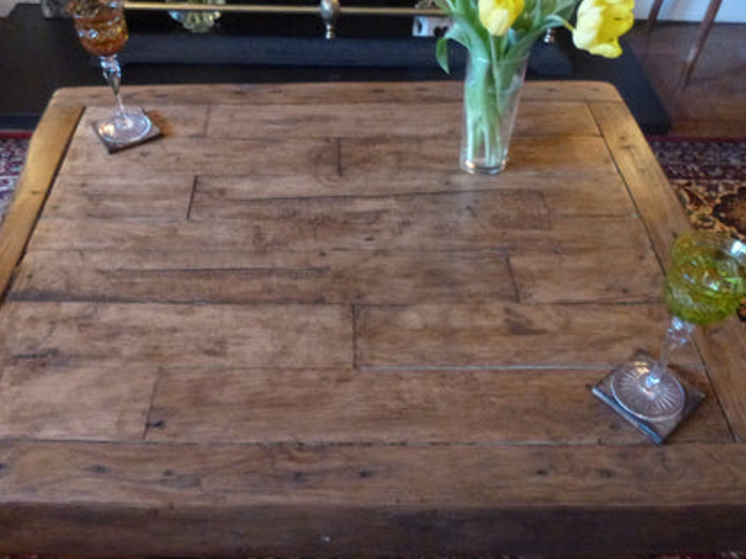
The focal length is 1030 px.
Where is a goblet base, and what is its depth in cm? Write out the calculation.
Pixel: (647, 396)
Endpoints: (611, 376), (682, 410)
Span in pixels = sqrt((682 - 611)^2 + (410 - 376)^2) = 79 px
Physical span ≈ 8.7 cm
Depth = focal length * physical span / span in pixels = 1030 * 8.7 / 79 = 113.4 cm
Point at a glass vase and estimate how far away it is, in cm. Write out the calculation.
Pixel: (490, 111)
Endpoints: (479, 173), (499, 59)
Span in pixels = sqrt((499 - 479)^2 + (173 - 59)^2) = 116 px
Physical span ≈ 15.4 cm
Depth = focal length * physical span / span in pixels = 1030 * 15.4 / 116 = 136.7 cm
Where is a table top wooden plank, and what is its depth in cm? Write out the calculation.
Pixel: (392, 406)
Endpoints: (157, 406), (718, 412)
Span in pixels = sqrt((718 - 157)^2 + (412 - 406)^2) = 561 px
Physical span ≈ 61.9 cm
Depth = focal length * physical span / span in pixels = 1030 * 61.9 / 561 = 113.6 cm
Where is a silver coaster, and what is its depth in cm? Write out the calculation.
Pixel: (643, 424)
Endpoints: (591, 387), (689, 415)
Span in pixels = sqrt((689 - 591)^2 + (415 - 387)^2) = 102 px
Physical span ≈ 11.0 cm
Depth = focal length * physical span / span in pixels = 1030 * 11.0 / 102 = 111.1 cm
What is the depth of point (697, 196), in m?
2.034
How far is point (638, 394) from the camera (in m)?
1.145
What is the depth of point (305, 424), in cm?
112.8
